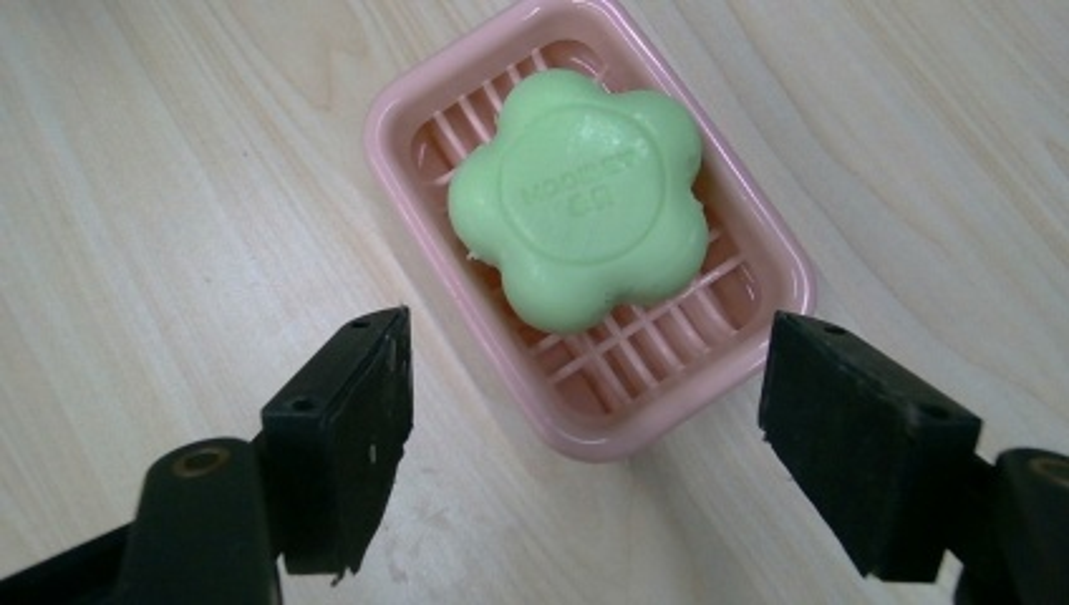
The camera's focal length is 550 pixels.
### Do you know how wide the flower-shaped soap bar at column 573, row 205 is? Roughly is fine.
6 centimeters

